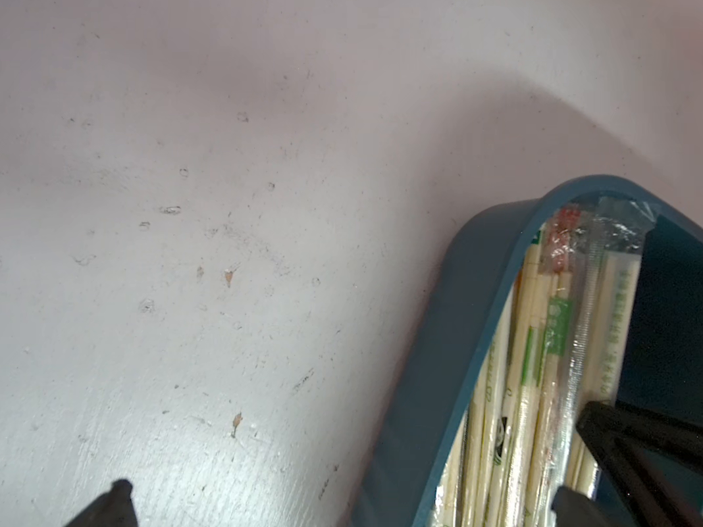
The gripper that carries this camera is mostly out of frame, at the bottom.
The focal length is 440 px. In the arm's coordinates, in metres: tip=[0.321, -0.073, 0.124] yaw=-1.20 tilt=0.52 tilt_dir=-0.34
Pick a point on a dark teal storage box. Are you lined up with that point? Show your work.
Dark teal storage box: pixel (694, 320)
Going straight down, the gripper lands at: (251, 370)
Gap right in the image ≈ 0.234 m
Gap up in the image ≈ 0.012 m
Image right, in the arm's axes = (cos(yaw), sin(yaw)) = (cos(-1.20), sin(-1.20)) = (0.362, -0.932)
Image up, in the arm's axes = (-sin(yaw), cos(yaw)) = (0.932, 0.362)
Move = gap right × image right + gap up × image up = 0.234 × (0.362, -0.932) + 0.012 × (0.932, 0.362) = (0.096, -0.214) m
Goal = tip + move = (0.321, -0.073) + (0.096, -0.214) = (0.417, -0.287) m
Length of the move = √(0.096² + (-0.214)²) = 0.235 m
Lined up (within 0.02 m)? 0.235 ≥ 0.02, so no
